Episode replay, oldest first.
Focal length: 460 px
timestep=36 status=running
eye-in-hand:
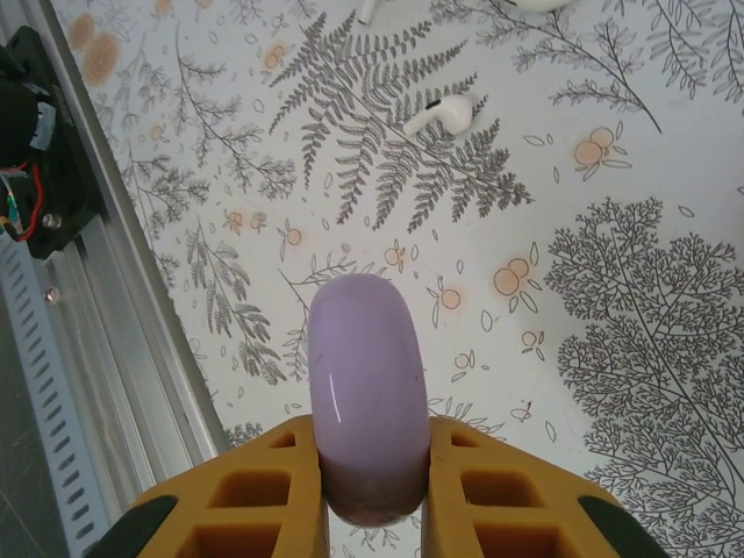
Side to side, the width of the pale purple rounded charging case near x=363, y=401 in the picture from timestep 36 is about 0.8 inches.
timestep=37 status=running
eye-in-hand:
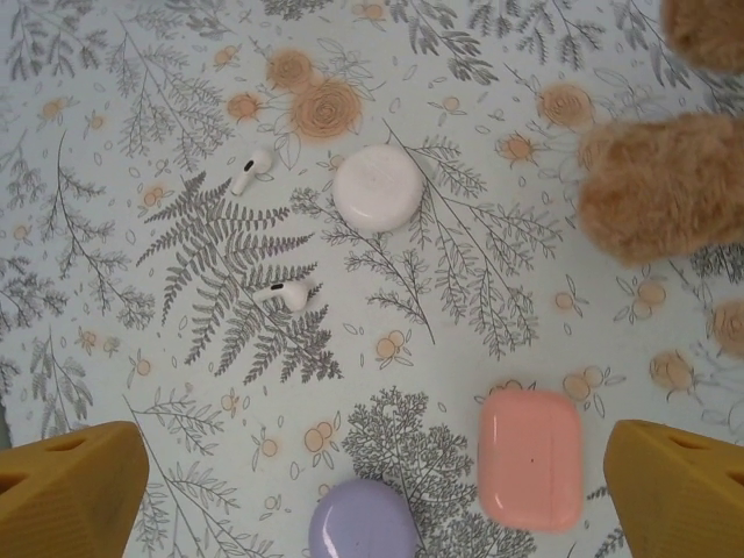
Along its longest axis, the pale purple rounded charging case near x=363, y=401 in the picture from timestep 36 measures 1.7 inches.
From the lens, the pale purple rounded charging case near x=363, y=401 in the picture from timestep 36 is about 2.9 inches away.
